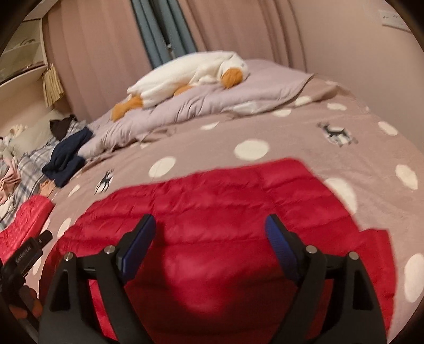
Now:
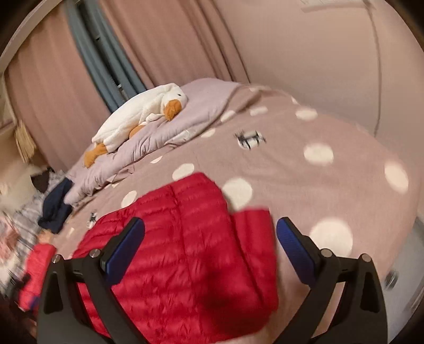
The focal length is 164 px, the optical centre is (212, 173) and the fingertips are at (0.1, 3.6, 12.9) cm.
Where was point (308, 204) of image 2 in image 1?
[407, 232]
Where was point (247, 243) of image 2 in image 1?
[376, 273]
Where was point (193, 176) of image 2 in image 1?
[289, 162]
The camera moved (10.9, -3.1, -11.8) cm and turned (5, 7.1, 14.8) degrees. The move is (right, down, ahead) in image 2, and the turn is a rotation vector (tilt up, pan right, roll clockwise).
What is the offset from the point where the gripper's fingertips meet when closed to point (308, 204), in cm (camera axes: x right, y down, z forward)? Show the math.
In image 1: (407, 232)
Lens distortion: too large to triangulate
Estimated depth ~ 22.9 cm
Right of the camera ~ 15.5 cm
Down from the camera ~ 5.1 cm
From the fingertips = (right, down, depth) - fingertips = (15.5, 5.1, 22.9) - (0.1, 3.6, 12.9) = (15.4, 1.5, 10.0) cm
Between the fingers? no
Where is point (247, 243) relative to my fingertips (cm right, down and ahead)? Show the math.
In image 1: (376, 273)
Lens distortion: too large to triangulate
Estimated depth ~ 18.6 cm
Right of the camera ~ 4.3 cm
Down from the camera ~ 8.8 cm
From the fingertips = (right, down, depth) - fingertips = (4.3, 8.8, 18.6) - (0.1, 3.6, 12.9) = (4.2, 5.2, 5.7) cm
Between the fingers? no
